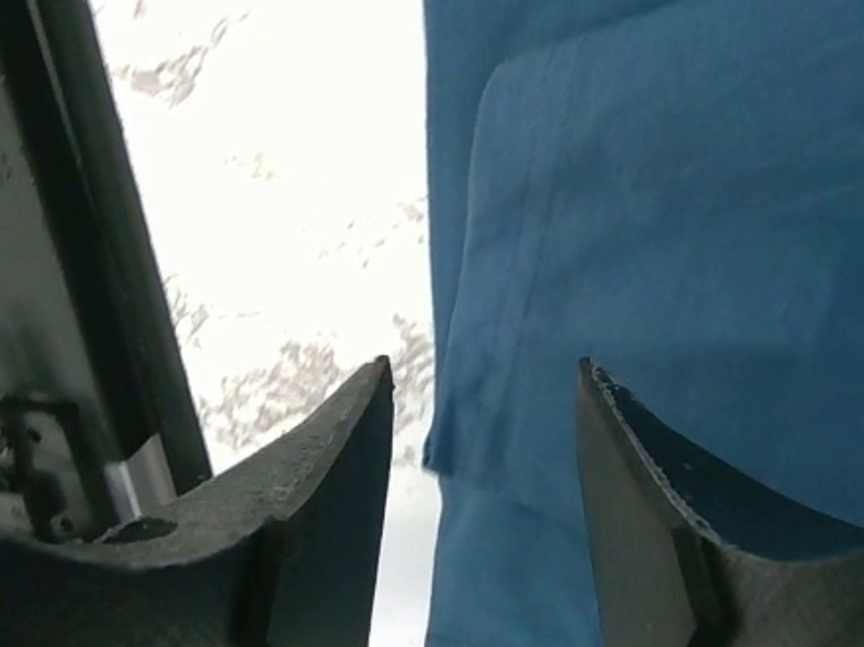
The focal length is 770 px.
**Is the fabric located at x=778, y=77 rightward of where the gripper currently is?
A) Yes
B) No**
A) Yes

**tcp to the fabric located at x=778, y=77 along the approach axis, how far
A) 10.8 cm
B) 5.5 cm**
B) 5.5 cm

